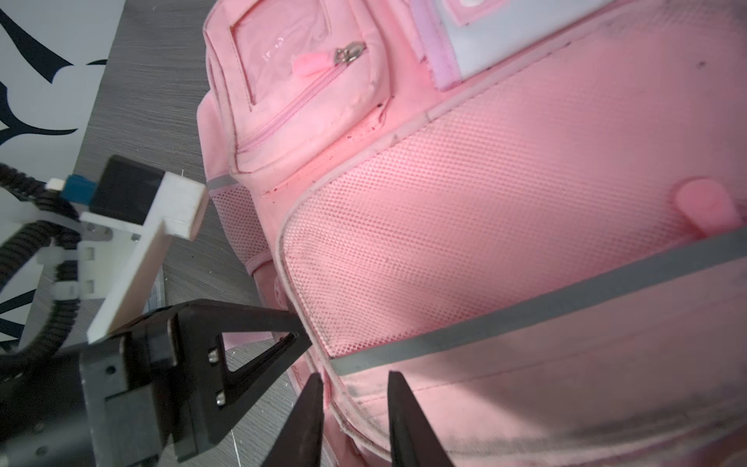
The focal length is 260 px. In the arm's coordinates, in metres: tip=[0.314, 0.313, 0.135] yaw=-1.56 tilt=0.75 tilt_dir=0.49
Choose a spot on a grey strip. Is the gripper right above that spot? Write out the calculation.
Grey strip: at (478, 329)
Where the gripper would land: (388, 355)
Error right in the image ≈ 0.043 m
Error up in the image ≈ 0.014 m
Image right, in the arm's axes = (cos(yaw), sin(yaw)) = (cos(-1.56), sin(-1.56)) = (0.011, -1.000)
Image up, in the arm's axes = (-sin(yaw), cos(yaw)) = (1.000, 0.011)
Move = error right × image right + error up × image up = 0.043 × (0.011, -1.000) + 0.014 × (1.000, 0.011) = (0.014, -0.043) m
New position = tip + move = (0.314, 0.313) + (0.014, -0.043) = (0.328, 0.270) m
Distance to move = √(0.014² + (-0.043)²) = 0.045 m
Lined up (within 0.02 m)? 0.045 ≥ 0.02, so no
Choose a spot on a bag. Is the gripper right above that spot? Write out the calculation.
Bag: at (504, 230)
Where the gripper would land: (388, 355)
Error right in the image ≈ 0.057 m
Error up in the image ≈ 0.054 m
Image right, in the arm's axes = (cos(yaw), sin(yaw)) = (cos(-1.56), sin(-1.56)) = (0.011, -1.000)
Image up, in the arm's axes = (-sin(yaw), cos(yaw)) = (1.000, 0.011)
Move = error right × image right + error up × image up = 0.057 × (0.011, -1.000) + 0.054 × (1.000, 0.011) = (0.055, -0.056) m
New position = tip + move = (0.314, 0.313) + (0.055, -0.056) = (0.369, 0.257) m
Distance to move = √(0.055² + (-0.056)²) = 0.078 m
Lined up (within 0.02 m)? 0.078 ≥ 0.02, so no
